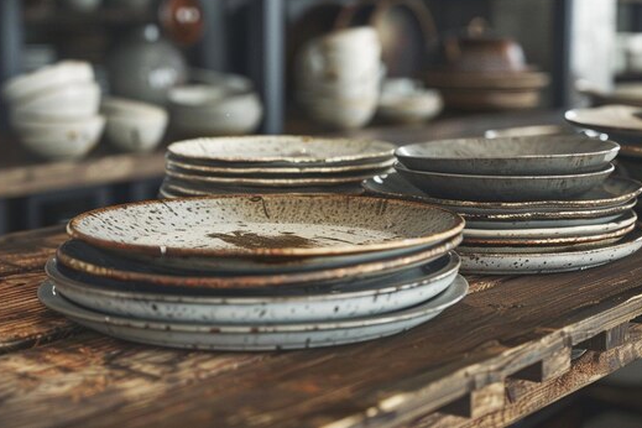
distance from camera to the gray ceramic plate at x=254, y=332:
1.13 m.
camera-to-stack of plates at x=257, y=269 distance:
1.13 m.
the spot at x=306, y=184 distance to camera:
1.42 m.
